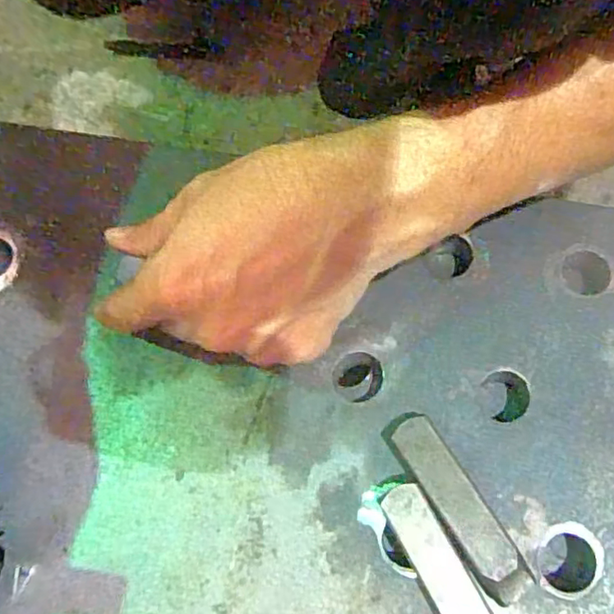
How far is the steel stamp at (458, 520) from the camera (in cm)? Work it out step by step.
Endpoints: (399, 415), (518, 595)
Actual span ~ 9.3 cm
Apparent span = sqrt((518 - 399)**2 + (595 - 415)**2) = 216 px
Focal length ~ 590 px
Distance = focal length * actual span / apparent span = 590 * 9.3 / 216 = 25.4 cm
